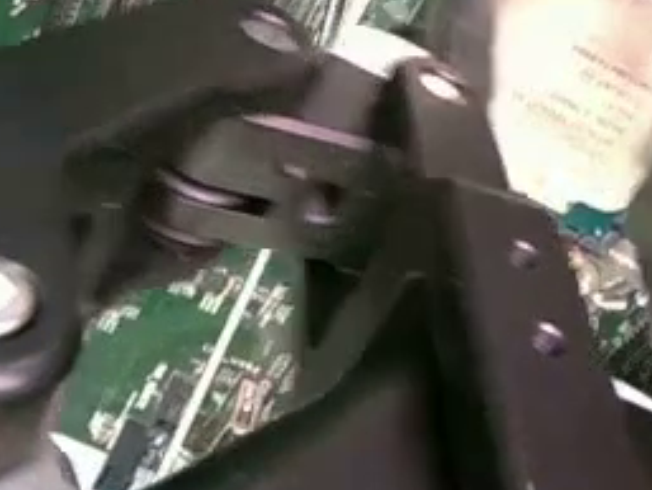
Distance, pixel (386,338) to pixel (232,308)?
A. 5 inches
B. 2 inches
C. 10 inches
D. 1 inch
A
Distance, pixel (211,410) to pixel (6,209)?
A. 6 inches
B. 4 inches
A
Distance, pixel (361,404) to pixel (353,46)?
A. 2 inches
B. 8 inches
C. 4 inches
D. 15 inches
A
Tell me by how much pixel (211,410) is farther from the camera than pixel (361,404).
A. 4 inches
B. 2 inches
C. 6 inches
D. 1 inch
C
